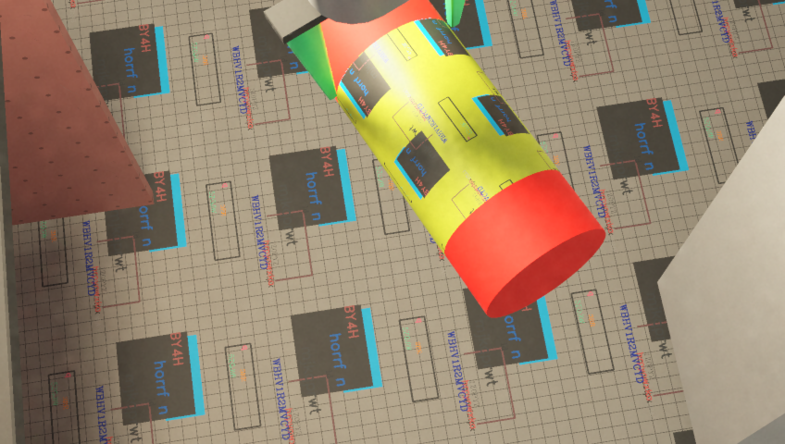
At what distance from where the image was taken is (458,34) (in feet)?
6.25

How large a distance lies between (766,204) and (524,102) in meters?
0.64

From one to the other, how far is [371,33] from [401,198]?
45.32 inches

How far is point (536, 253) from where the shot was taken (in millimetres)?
614

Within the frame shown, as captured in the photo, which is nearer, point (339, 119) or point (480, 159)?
point (480, 159)

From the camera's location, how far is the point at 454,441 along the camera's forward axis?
169.6cm

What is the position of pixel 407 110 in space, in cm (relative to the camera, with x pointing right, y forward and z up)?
(0.8, 65.1, 5.9)

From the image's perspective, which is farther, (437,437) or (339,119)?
(339,119)

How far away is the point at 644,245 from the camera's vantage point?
1.79 meters

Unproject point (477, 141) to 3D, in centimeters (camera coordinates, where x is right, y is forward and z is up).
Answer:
(4.4, 63.8, 4.1)

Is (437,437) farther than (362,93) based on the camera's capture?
Yes

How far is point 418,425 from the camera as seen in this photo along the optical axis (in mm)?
1704

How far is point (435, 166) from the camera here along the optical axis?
0.64 metres

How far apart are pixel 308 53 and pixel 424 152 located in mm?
80

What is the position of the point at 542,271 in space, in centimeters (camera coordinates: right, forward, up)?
(7.7, 63.9, -2.6)

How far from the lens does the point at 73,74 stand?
1.41 metres

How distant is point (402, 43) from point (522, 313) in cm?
113.2

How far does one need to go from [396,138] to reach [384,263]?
113.2 cm

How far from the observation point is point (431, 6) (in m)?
0.69

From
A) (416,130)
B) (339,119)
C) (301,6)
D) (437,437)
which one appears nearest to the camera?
(301,6)

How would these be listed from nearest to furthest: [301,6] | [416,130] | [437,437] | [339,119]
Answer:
[301,6], [416,130], [437,437], [339,119]

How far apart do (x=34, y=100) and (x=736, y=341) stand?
0.87 m

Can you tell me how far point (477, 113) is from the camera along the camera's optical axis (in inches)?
25.44
